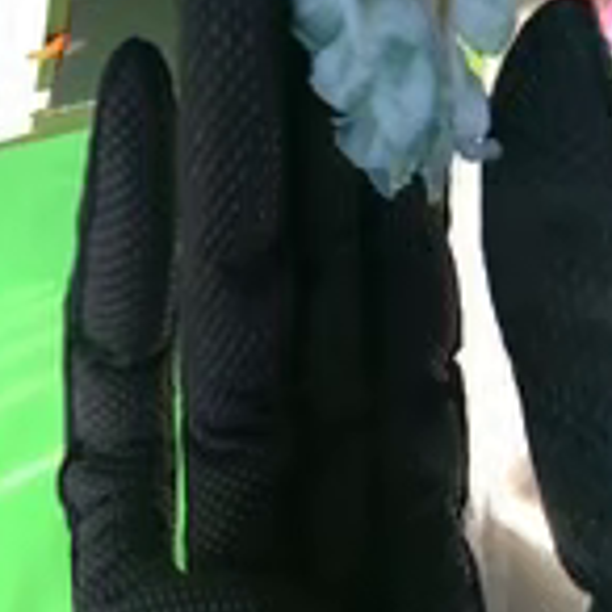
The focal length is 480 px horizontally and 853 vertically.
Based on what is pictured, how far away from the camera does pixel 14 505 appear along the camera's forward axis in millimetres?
1066

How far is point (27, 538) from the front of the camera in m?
1.081

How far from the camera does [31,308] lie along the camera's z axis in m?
1.072

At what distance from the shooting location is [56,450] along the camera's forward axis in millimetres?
1104

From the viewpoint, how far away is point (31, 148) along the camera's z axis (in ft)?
3.481

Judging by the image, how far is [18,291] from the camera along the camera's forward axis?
3.478ft

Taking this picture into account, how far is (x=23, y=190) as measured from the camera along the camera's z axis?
105.5 centimetres

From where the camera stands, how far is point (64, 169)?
1.094 metres
